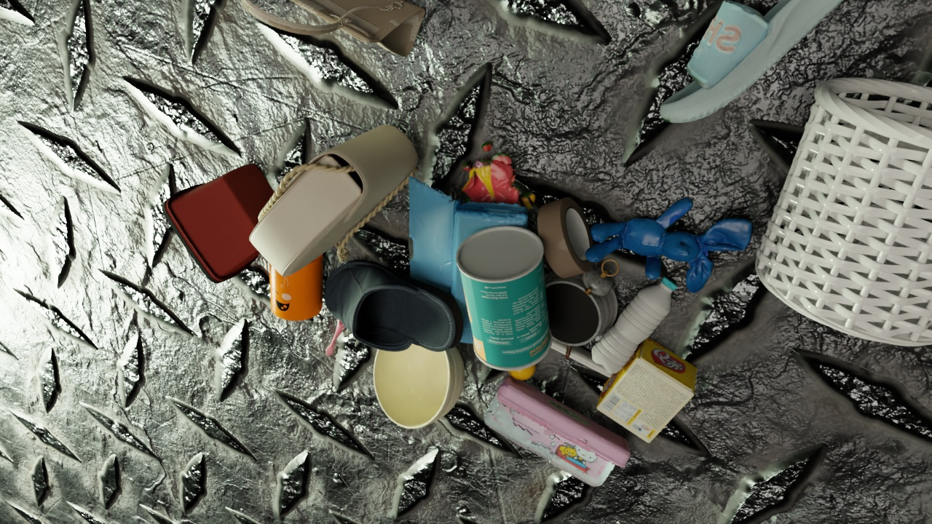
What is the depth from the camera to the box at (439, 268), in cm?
88.1
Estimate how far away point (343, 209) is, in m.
0.786
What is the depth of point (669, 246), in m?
0.744
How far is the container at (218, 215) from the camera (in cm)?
100.5
